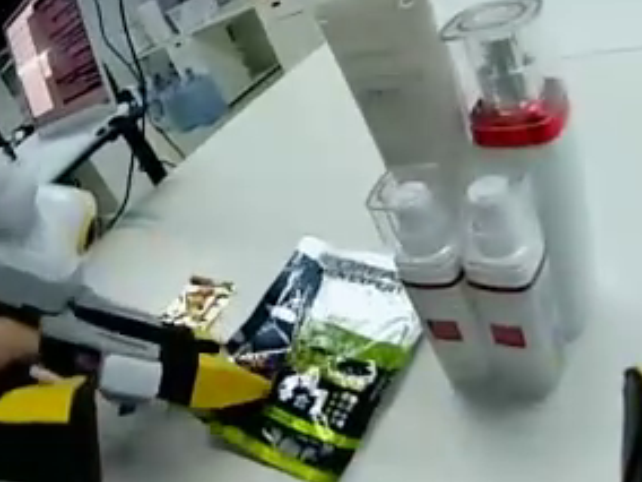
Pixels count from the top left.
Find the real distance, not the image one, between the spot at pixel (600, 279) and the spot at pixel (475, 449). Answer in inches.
It comes to 4.7 in.
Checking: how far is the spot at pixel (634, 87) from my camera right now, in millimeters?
Around 350 mm.
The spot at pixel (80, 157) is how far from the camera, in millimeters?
Estimated at 570 mm.
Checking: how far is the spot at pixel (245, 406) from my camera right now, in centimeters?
Estimated at 26.8 cm.
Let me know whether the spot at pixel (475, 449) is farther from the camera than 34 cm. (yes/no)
No.
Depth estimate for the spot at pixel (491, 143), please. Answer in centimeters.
About 16.8 cm.
